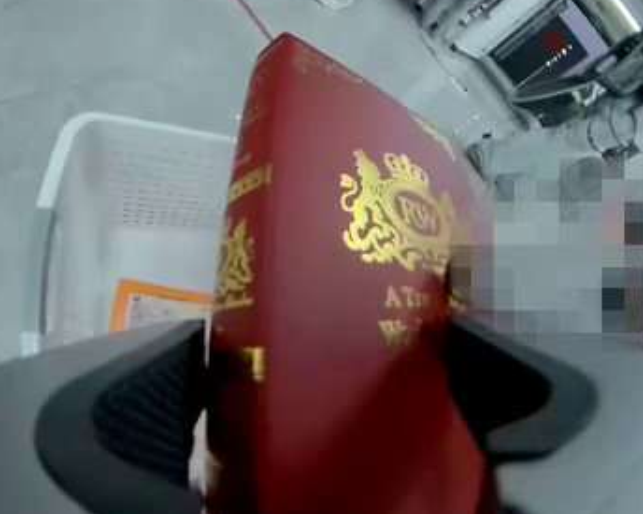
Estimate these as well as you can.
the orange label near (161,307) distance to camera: 0.291 metres
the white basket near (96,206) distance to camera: 0.257 metres
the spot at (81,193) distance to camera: 0.201 metres
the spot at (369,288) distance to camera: 0.105 metres
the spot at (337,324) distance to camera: 0.096 metres
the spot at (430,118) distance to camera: 1.174 metres
